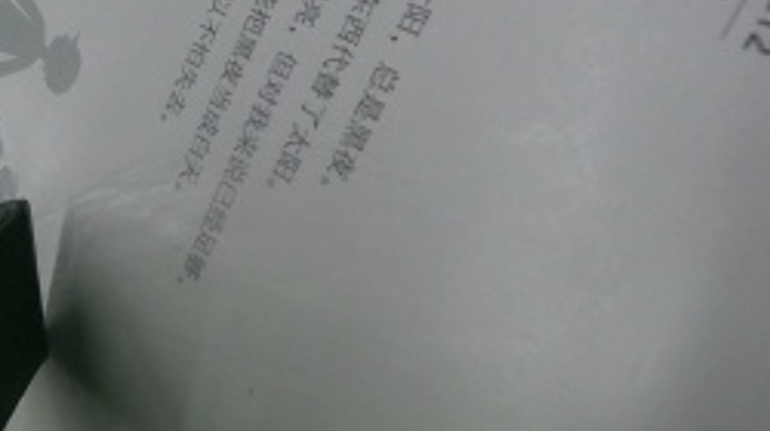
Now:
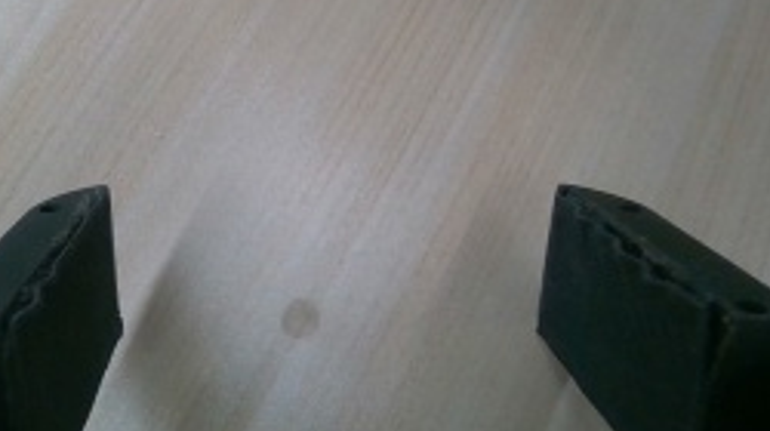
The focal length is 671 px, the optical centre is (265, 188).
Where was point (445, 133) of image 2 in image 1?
out of view
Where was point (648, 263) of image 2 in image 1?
on the gripper
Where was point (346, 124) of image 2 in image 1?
out of view
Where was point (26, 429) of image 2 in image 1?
on the gripper
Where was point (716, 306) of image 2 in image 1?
on the gripper
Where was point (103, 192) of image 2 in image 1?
on the gripper
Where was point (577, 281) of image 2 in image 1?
on the gripper
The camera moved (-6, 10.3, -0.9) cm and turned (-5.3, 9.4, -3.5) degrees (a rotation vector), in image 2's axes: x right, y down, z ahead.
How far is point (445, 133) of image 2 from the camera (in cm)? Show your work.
Match in image 1: out of view, so can't triangulate
Depth ~ 12.2 cm
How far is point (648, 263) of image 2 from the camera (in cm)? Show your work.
Match in image 1: it moves with the camera, so can't triangulate
Depth ~ 7.0 cm
